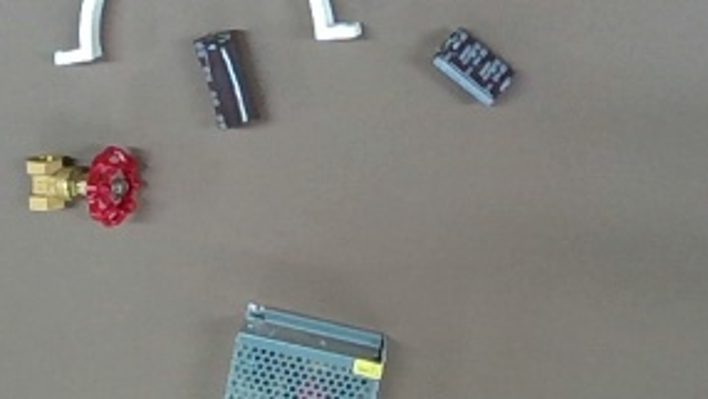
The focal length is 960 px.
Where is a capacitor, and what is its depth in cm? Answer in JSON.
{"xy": [221, 78], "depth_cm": 62.1}
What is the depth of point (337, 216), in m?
0.658
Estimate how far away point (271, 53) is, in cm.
64.2
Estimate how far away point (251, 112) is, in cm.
62.7
